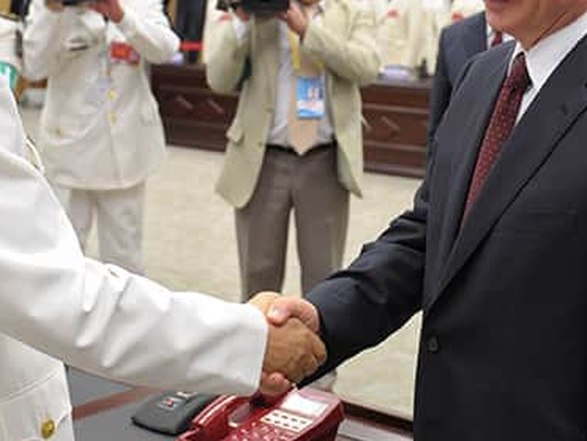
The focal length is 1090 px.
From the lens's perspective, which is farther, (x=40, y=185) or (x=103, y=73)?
(x=103, y=73)

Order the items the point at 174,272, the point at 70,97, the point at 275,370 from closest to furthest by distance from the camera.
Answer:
the point at 275,370 → the point at 70,97 → the point at 174,272

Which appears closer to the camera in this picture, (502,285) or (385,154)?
(502,285)

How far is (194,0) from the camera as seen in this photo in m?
12.4

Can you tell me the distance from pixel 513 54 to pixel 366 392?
8.48 feet

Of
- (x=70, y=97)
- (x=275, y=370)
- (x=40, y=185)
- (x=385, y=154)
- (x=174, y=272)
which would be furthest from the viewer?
(x=385, y=154)

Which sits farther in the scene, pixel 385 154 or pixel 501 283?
pixel 385 154

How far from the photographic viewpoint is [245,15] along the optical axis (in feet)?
12.2

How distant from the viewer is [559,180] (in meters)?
1.30

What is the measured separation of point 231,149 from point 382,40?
7266 mm

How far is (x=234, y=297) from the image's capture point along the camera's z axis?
514 cm

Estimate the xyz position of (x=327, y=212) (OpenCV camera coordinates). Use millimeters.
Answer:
(120, -28, 3863)

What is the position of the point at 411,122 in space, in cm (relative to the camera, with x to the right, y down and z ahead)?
(90, -75, 836)

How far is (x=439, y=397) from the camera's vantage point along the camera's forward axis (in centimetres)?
144

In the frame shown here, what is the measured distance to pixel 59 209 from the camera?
1.31 metres

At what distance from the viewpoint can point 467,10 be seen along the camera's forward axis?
1046cm

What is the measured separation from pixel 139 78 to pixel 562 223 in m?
3.23

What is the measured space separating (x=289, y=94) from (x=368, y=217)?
3048 mm

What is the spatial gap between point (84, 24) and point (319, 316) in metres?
2.77

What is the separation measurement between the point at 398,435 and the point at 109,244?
2.66 meters

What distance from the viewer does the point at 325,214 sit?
386 centimetres

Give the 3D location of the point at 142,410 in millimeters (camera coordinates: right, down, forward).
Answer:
(-257, 323, 1879)

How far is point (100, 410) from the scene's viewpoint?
6.46 feet
